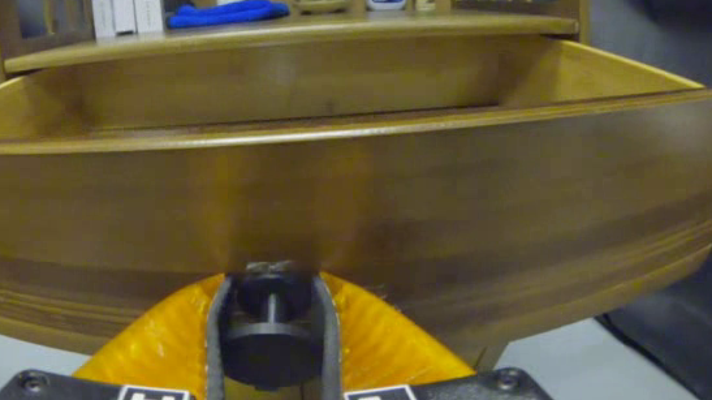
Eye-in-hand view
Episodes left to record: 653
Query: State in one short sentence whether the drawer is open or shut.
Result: The drawer is open.
Query: Which is further off, the spot at (258, 115) or the spot at (405, 185)?
Result: The spot at (258, 115).
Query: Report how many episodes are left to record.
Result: 653 episodes
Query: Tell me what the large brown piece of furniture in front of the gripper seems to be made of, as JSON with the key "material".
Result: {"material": "wood"}
Query: I'd like the distance from the camera to the blue cloth at pixel (224, 14). Measure in mm.
Result: Roughly 439 millimetres.
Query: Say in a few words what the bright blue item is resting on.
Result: A wooden surface above the drawer
